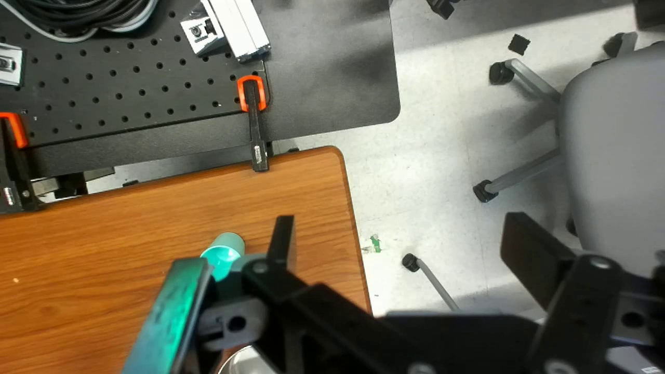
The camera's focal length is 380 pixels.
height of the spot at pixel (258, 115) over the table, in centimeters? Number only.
1.8

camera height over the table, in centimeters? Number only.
46.3

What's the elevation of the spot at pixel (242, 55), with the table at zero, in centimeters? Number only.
2.3

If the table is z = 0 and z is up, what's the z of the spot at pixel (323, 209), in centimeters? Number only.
0.0

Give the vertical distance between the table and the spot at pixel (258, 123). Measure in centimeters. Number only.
2.0

